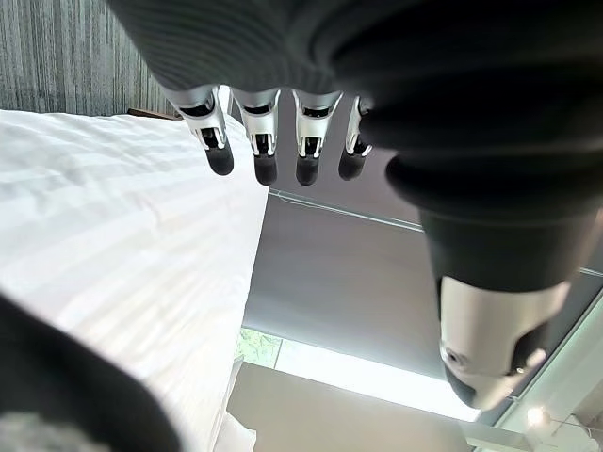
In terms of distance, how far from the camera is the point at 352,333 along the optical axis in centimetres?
225.2

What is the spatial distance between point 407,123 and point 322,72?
1.01 inches

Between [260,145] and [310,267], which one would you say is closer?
[260,145]

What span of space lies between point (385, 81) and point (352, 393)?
2143mm

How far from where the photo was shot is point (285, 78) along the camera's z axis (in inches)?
3.11

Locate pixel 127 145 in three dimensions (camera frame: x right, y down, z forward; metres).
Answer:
(-0.254, -0.137, 0.419)

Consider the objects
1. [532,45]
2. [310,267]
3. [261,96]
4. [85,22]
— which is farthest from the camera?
[310,267]

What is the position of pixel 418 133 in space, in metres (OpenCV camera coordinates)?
(0.024, -0.023, 0.062)

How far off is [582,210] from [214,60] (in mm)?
90

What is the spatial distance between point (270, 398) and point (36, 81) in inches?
66.25

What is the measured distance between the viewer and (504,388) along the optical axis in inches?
4.20

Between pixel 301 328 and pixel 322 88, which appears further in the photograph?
pixel 301 328

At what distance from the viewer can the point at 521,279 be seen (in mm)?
73

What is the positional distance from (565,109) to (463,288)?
5.0cm

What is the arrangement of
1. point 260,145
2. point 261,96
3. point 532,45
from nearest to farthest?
point 532,45, point 261,96, point 260,145

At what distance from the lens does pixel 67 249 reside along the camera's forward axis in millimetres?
271

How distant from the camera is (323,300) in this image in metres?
2.197

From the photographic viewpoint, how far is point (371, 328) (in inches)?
87.50

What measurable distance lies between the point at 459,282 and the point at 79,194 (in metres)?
0.346

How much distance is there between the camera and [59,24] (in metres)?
0.737

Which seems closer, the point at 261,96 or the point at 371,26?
the point at 371,26

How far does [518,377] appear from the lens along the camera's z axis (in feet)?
0.340

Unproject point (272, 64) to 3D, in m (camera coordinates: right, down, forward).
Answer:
(-0.009, -0.045, 0.074)
